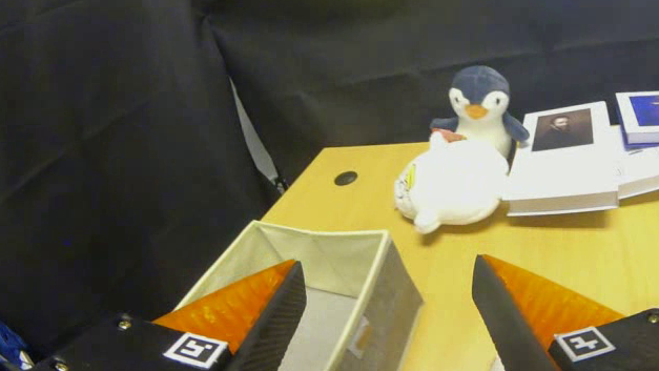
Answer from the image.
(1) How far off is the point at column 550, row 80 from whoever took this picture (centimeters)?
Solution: I'd say 61.4 cm.
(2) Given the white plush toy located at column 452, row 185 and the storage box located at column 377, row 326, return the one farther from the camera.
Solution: Farther: the white plush toy
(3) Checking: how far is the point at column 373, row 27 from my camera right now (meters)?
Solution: About 0.729 m.
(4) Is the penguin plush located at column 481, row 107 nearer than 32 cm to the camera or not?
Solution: no
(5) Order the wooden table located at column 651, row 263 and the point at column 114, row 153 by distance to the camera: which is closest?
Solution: The nearer one is the wooden table located at column 651, row 263.
